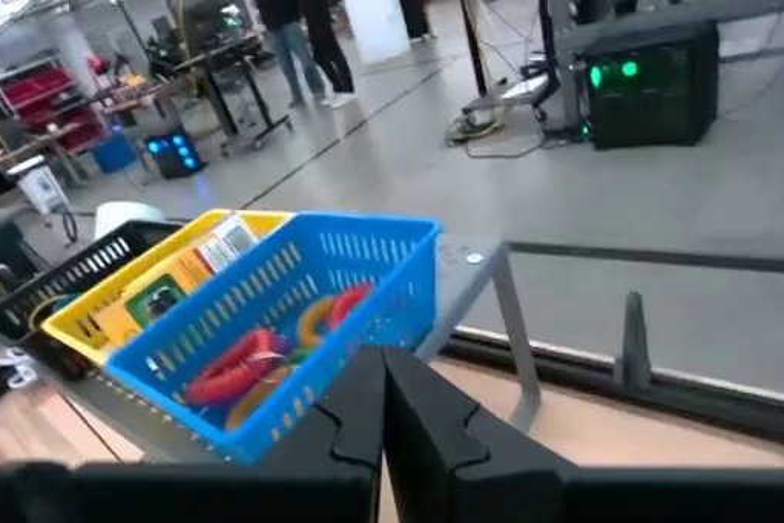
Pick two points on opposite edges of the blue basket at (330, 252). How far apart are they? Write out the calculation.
True size ≈ 15.4 cm
Opposite edges: (174, 417), (433, 222)
Size in the image = √((433 - 174)² + (417 - 222)²) = 324 px
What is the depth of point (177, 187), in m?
4.75
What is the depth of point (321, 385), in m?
0.20
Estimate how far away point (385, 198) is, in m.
3.07
